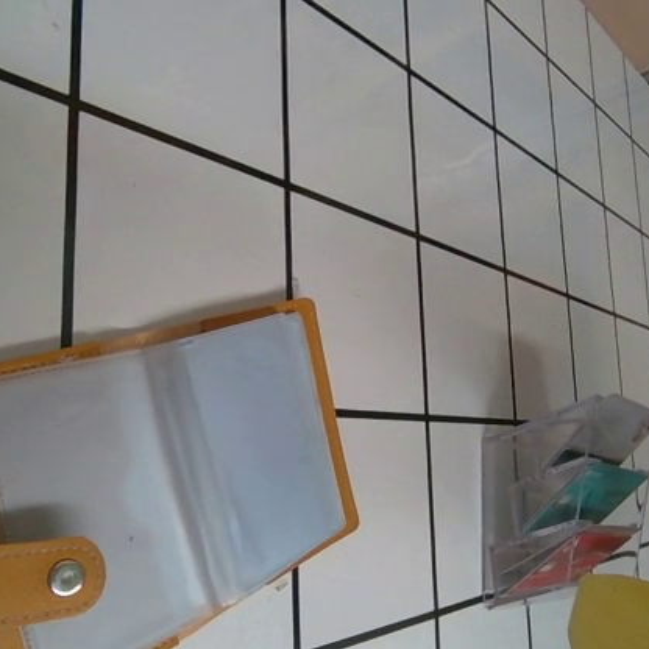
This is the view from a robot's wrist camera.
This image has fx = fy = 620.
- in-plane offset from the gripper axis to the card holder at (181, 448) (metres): 0.032 left, then 0.044 down
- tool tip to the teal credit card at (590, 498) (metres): 0.297
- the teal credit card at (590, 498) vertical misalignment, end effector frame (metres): 0.135 down
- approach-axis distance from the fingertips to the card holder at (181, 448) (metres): 0.111
